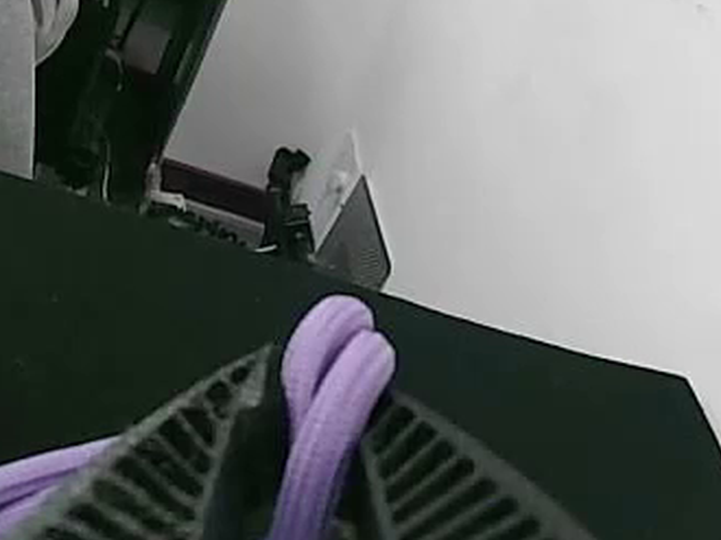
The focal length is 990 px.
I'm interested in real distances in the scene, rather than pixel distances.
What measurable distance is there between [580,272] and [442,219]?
405 mm

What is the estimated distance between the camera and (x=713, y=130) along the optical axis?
36.01 inches

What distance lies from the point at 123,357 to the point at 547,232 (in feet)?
2.375

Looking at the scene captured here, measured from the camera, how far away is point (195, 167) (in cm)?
221.6

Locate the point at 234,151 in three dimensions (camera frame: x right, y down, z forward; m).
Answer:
(-0.285, -0.268, 2.211)

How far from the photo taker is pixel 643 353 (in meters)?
0.937

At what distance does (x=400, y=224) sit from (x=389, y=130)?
0.245 m

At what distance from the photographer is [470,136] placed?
141.7 centimetres

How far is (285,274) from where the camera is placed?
643 millimetres

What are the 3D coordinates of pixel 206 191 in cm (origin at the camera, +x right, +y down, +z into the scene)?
(-35.1, -17.9, 222.5)

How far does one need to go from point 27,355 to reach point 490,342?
1.037 ft

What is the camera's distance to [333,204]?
191.3 centimetres

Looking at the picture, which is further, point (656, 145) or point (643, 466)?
point (656, 145)

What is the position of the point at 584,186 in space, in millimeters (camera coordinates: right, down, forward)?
(251, -93, 1095)

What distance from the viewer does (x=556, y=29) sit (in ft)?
4.118

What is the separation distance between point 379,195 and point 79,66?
72.0 cm

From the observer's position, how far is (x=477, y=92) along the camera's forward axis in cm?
143.9

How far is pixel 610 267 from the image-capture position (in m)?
1.017

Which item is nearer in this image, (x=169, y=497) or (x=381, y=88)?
(x=169, y=497)

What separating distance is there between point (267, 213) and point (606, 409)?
157.8 centimetres

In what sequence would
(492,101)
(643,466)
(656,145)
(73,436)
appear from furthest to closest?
(492,101) > (656,145) > (643,466) > (73,436)

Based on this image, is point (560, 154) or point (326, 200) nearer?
point (560, 154)

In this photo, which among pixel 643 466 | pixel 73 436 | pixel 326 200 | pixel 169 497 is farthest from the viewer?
pixel 326 200
